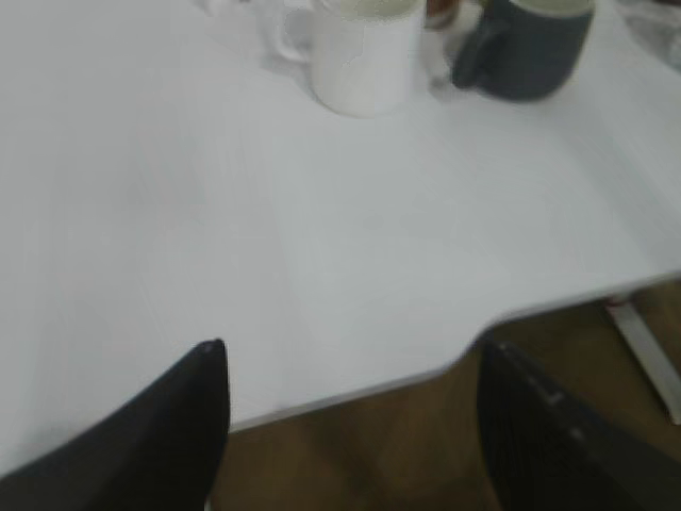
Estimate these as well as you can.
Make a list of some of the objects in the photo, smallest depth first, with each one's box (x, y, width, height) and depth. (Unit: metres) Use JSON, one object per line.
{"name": "white mug", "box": [273, 0, 153, 117], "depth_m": 0.388}
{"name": "dark gray mug", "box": [452, 0, 144, 100], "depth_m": 0.402}

